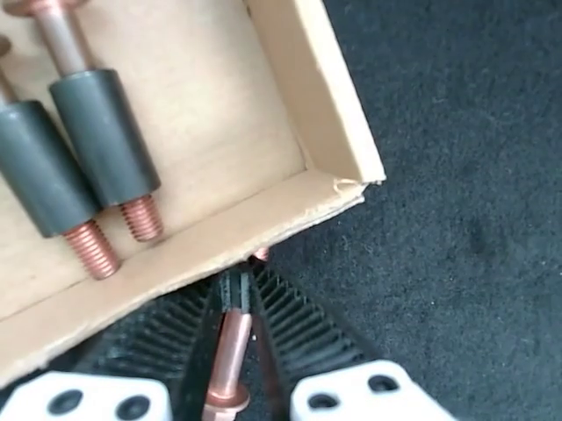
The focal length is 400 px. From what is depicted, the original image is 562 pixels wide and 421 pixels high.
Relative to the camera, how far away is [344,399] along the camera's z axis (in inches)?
2.90

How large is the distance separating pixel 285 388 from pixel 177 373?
2.2 cm

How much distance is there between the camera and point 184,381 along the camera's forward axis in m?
0.08

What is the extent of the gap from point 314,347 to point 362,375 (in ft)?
0.04

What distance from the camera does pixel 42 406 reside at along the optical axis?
0.224 ft

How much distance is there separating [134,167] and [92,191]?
0.02m

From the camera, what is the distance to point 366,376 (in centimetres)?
7.8

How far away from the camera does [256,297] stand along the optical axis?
4.24 inches

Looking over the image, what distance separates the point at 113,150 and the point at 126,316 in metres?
0.05

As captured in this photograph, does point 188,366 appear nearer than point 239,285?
Yes

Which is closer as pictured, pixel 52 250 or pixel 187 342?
pixel 187 342

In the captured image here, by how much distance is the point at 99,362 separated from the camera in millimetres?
80

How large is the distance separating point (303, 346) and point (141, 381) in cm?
3.5

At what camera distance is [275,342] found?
0.09 metres

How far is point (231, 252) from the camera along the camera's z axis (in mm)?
107

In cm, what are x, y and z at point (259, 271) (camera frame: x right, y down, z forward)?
(-0.4, 2.0, 11.9)

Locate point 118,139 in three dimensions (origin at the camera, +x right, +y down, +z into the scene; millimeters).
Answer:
(-44, -18, 113)

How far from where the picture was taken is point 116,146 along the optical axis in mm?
112

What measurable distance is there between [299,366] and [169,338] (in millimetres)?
30

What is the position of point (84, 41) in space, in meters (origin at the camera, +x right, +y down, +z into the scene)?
(-0.053, -0.045, 0.112)
